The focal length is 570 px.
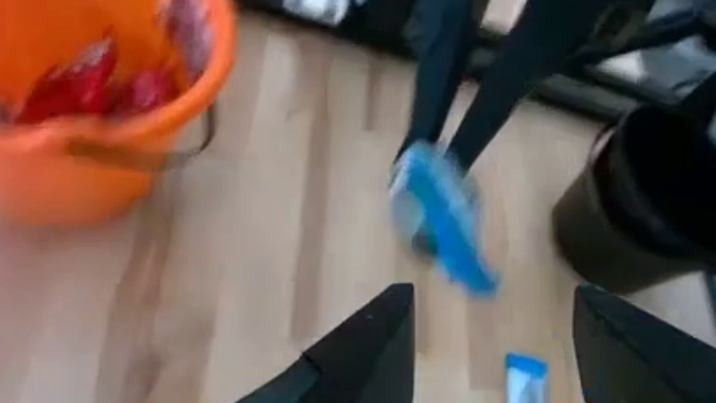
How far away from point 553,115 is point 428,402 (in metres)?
0.333

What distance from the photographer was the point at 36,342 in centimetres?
33.3

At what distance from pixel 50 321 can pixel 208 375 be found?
8.9 cm

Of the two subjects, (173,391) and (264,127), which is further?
(264,127)

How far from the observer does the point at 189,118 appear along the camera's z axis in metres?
0.281

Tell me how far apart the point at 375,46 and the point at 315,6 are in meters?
0.064

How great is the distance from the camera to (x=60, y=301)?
347 mm

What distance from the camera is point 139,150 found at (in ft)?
0.889

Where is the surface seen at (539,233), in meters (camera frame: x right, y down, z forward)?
(0.160, 0.028, 0.487)

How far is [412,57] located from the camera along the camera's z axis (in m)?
0.534

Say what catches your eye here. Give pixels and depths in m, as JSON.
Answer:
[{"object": "bar", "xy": [440, 213], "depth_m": 0.118}, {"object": "orange bucket", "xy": [36, 46], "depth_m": 0.382}]

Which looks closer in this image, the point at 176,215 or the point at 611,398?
the point at 611,398

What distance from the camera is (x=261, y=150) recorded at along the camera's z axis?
439 mm

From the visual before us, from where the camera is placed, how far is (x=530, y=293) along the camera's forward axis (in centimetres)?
45.2

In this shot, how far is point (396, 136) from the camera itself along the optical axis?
19.23 inches

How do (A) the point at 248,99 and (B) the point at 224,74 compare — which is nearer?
(B) the point at 224,74

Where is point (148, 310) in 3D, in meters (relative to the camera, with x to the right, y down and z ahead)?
(-0.122, 0.065, 0.358)

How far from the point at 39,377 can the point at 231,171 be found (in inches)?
6.65
